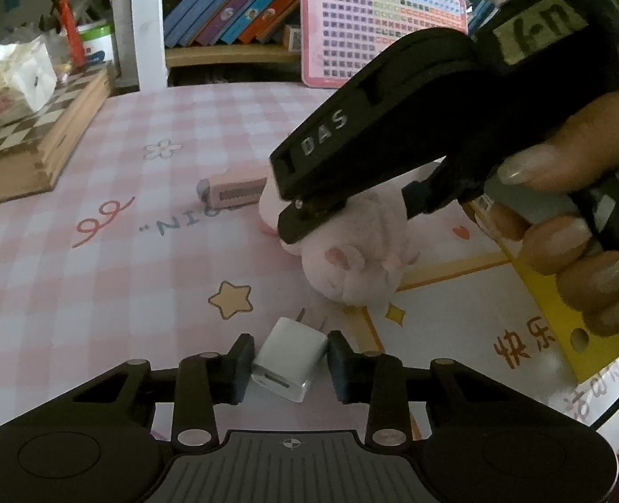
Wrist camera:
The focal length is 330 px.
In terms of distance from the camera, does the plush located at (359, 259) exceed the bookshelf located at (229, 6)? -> No
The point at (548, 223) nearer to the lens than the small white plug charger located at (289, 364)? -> Yes
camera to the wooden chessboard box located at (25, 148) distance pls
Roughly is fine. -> 0.20 m.
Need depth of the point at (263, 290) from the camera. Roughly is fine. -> 0.19 m or so.
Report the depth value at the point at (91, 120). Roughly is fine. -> 0.33 m from the camera.
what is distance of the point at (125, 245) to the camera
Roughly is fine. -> About 0.20 m from the camera.
